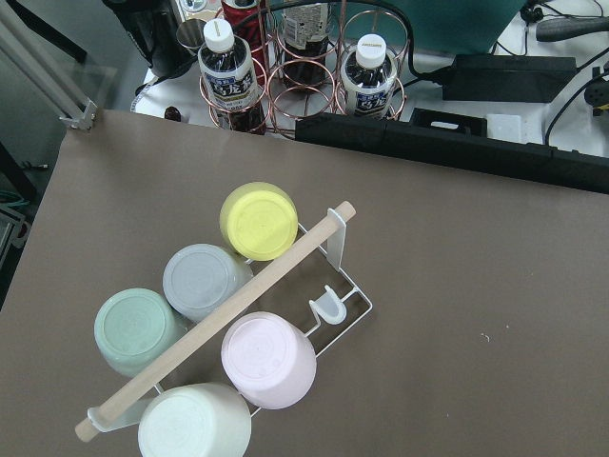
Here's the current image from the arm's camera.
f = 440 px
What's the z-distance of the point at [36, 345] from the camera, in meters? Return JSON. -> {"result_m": 0.481}
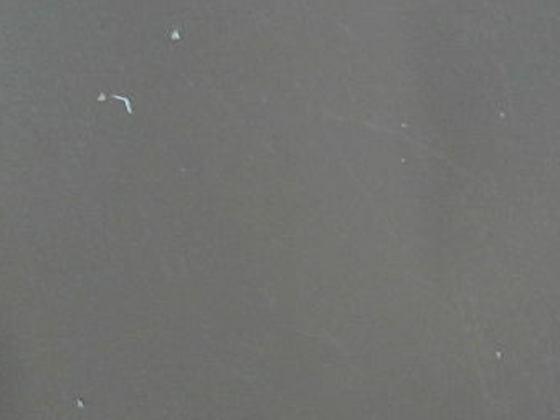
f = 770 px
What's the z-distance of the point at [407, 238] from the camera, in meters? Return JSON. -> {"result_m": 0.227}
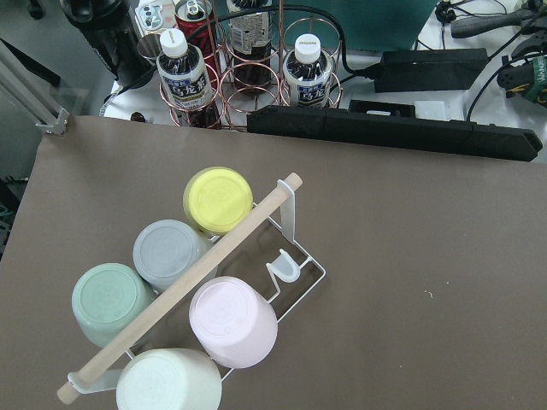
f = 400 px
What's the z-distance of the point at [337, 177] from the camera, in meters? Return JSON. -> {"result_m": 0.533}
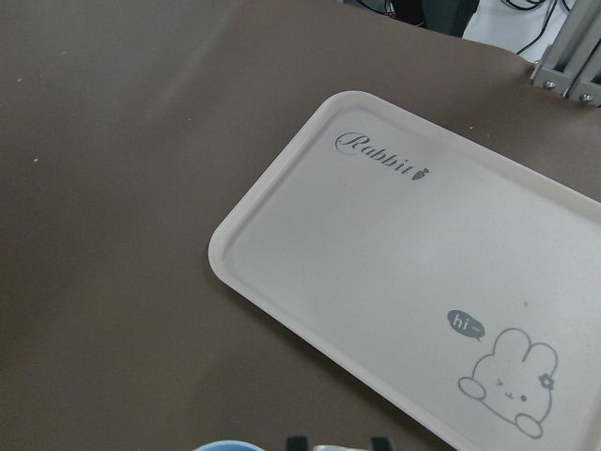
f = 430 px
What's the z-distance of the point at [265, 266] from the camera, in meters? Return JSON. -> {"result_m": 0.358}
